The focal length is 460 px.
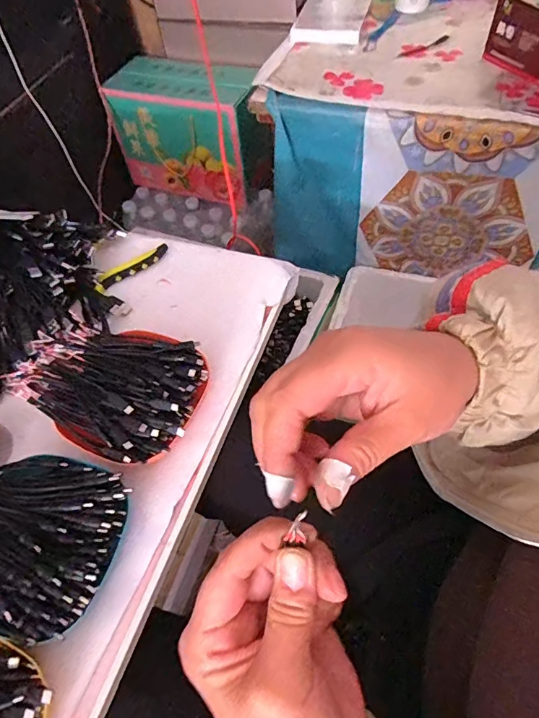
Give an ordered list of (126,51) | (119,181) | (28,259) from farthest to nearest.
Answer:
1. (119,181)
2. (126,51)
3. (28,259)

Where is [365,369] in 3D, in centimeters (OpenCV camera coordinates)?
(4.3, 0.5, 20.9)

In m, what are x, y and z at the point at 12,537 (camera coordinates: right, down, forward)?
(-0.202, 0.140, 0.362)

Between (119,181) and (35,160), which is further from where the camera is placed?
(119,181)

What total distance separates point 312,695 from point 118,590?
0.758 ft

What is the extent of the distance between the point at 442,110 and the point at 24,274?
2.086 feet

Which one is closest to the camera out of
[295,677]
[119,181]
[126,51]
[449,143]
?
[295,677]

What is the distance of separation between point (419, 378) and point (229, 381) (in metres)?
0.282

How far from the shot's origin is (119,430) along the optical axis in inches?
16.20

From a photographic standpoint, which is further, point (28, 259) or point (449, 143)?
point (449, 143)

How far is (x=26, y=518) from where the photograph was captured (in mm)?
370

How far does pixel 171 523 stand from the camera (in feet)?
1.319

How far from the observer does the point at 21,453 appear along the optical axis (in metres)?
0.462

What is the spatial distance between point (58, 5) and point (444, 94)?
0.720 metres

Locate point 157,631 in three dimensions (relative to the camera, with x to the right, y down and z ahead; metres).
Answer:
(-0.106, 0.258, 0.437)

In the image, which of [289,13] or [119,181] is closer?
[289,13]

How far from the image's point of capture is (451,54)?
0.786m

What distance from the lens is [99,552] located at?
1.177ft

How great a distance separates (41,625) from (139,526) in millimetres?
95

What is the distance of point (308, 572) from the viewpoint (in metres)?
0.203

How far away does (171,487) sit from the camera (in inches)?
16.52

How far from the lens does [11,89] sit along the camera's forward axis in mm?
793

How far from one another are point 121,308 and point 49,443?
170 mm
